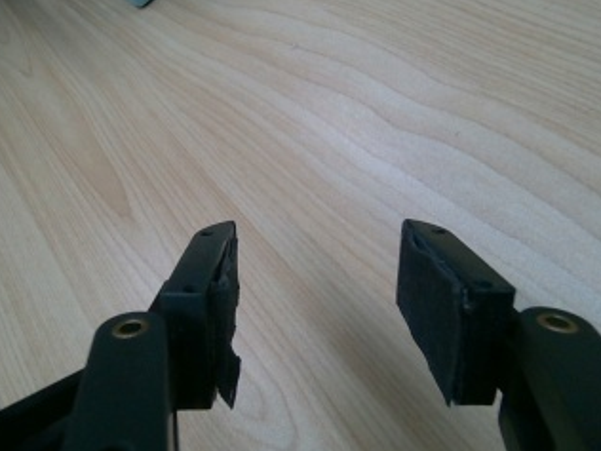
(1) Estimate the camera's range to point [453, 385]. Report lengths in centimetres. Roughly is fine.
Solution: About 7cm.
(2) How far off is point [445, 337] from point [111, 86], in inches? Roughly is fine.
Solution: Close to 9in.
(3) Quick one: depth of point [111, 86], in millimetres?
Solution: Depth: 224mm.
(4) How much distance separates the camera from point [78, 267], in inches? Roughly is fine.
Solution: 7in from the camera.
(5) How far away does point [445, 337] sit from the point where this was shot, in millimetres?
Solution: Somewhere near 76mm.
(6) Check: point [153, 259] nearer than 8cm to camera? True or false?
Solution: False
